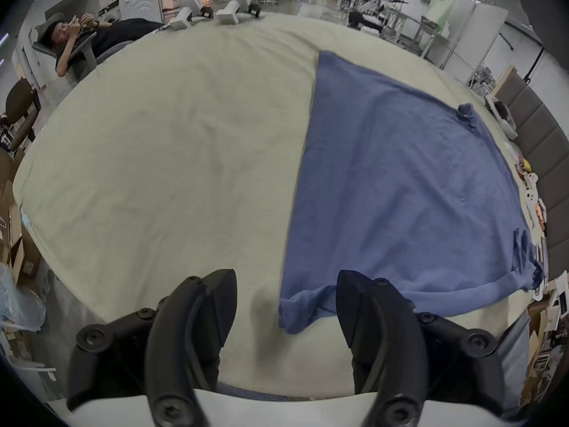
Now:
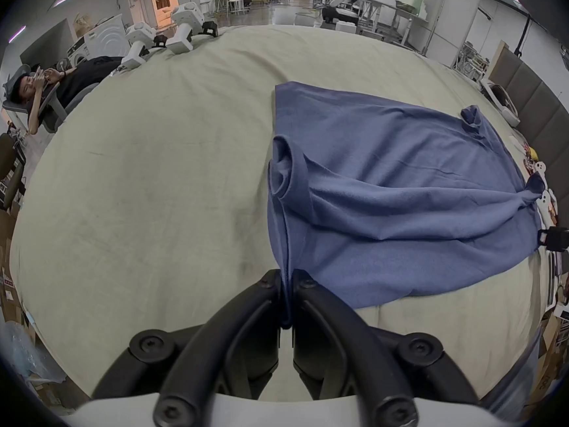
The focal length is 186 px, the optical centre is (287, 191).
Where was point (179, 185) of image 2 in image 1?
[248, 91]
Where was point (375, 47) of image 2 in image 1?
[395, 49]
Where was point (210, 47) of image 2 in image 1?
[256, 24]
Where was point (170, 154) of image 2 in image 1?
[238, 76]
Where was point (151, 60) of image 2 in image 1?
[197, 26]
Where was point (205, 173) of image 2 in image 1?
[269, 88]
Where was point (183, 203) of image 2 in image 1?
[253, 100]
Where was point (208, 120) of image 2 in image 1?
[267, 64]
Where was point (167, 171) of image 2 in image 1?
[237, 84]
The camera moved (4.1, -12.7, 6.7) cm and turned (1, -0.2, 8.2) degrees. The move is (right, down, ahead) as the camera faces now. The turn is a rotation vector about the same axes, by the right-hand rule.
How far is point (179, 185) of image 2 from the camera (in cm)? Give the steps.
Match in image 1: (248, 91)
Lens distortion: too large to triangulate
Depth by eye ≈ 18.1 cm
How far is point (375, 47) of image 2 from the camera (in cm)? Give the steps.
Match in image 1: (395, 49)
Lens distortion: too large to triangulate
Depth by eye ≈ 49.7 cm
